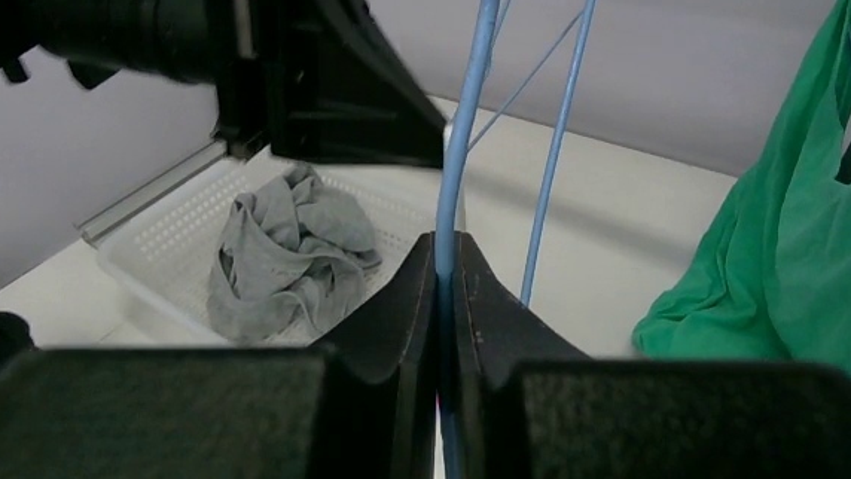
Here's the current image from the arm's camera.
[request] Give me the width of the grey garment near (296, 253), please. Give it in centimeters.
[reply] 17.4 cm
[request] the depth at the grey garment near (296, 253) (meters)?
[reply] 0.656 m
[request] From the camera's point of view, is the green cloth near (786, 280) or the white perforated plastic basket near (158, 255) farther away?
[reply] the white perforated plastic basket
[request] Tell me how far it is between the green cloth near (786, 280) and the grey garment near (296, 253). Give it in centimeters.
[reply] 48.0 cm
